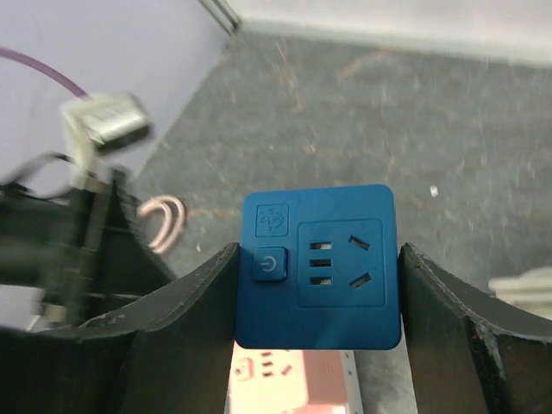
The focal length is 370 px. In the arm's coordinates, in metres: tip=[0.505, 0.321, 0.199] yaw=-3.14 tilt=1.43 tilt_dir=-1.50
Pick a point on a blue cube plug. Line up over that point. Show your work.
Blue cube plug: at (317, 278)
Where the gripper would land: (321, 250)
Error right in the picture ≈ 0.006 m
Error up in the picture ≈ -0.017 m
Picture right, in the arm's axes = (cos(yaw), sin(yaw)) = (cos(-3.14), sin(-3.14)) = (-1.000, -0.002)
Picture up, in the arm's axes = (-sin(yaw), cos(yaw)) = (0.002, -1.000)
Move = error right * picture right + error up * picture up = 0.006 * (-1.000, -0.002) + (-0.017) * (0.002, -1.000) = (-0.006, 0.017) m
Target = tip + move = (0.505, 0.321) + (-0.006, 0.017) = (0.499, 0.338) m
Distance to move = sqrt((-0.006)^2 + 0.017^2) = 0.018 m
Lined up before the move (within 0.02 m)? 0.018 < 0.02, so yes
